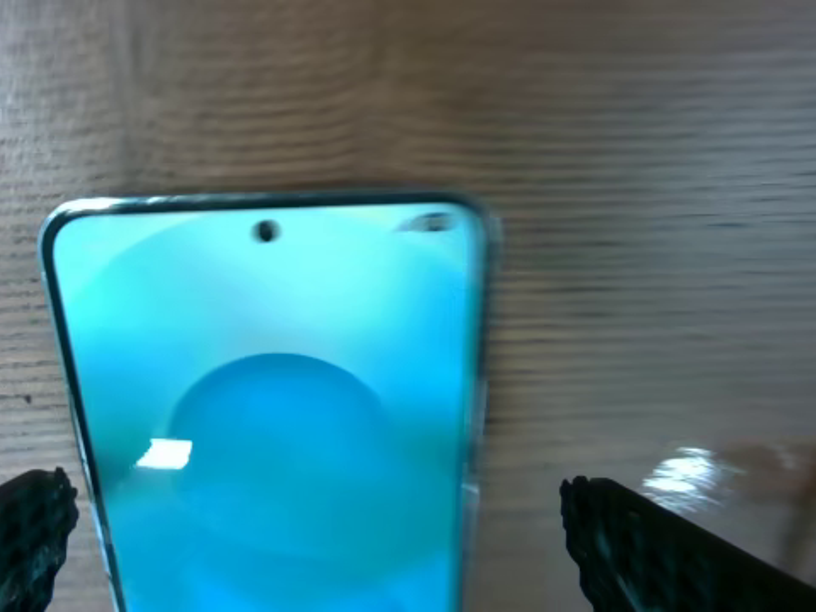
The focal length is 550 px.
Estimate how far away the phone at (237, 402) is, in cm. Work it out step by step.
Actual span ≈ 7.6 cm
Edge pixels: (72, 402), (483, 402)
Apparent span = 483 - 72 = 411 px
Depth = focal length * actual span / apparent span = 550 * 7.6 / 411 = 10.2 cm
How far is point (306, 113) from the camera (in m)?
0.087
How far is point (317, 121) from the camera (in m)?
0.087
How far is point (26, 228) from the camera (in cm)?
9.0
